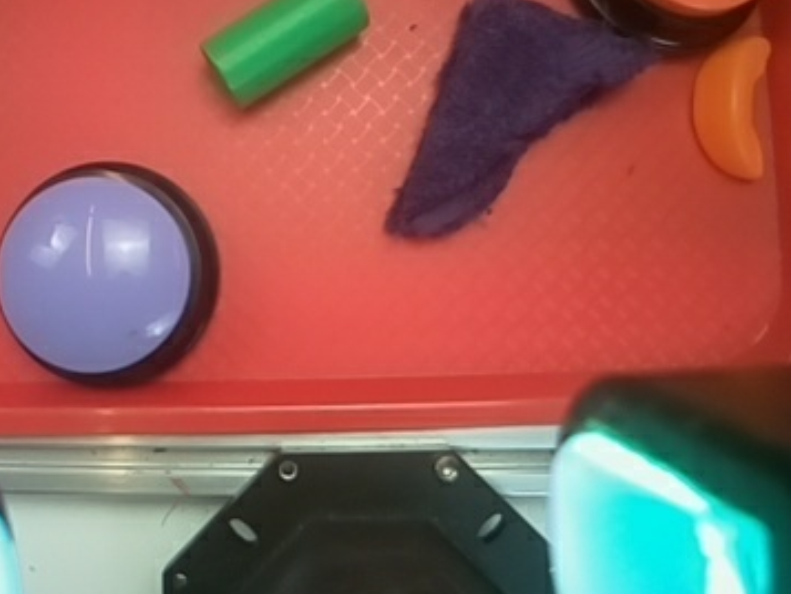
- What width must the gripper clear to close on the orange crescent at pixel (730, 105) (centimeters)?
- 2.9 centimeters.
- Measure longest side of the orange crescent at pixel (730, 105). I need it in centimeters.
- 6.2 centimeters.
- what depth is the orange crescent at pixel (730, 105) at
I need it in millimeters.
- 321 millimeters.
